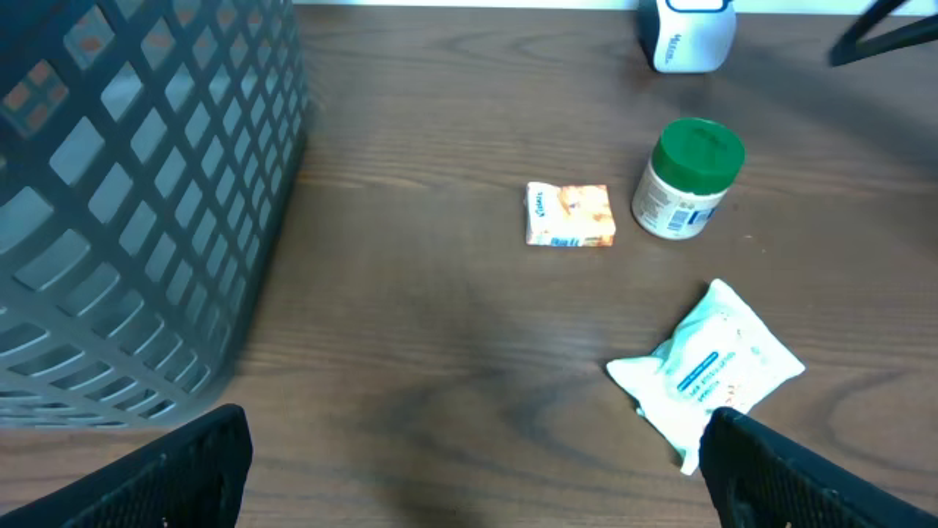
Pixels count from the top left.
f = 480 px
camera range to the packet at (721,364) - 328 mm
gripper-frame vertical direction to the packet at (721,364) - down
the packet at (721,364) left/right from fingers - 173 mm right
